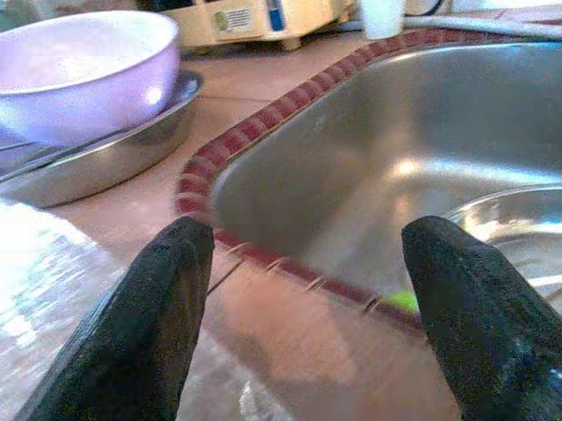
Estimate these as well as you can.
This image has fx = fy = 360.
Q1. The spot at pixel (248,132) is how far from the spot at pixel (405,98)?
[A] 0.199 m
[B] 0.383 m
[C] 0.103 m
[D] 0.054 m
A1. A

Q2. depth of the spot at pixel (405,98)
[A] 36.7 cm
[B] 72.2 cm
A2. A

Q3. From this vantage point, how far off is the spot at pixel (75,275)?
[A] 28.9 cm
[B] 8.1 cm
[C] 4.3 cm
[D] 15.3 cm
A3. D

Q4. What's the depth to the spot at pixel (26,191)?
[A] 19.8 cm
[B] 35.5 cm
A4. A

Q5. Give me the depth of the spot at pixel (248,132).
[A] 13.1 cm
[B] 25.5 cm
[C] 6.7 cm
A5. B

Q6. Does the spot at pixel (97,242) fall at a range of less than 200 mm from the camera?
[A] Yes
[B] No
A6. A

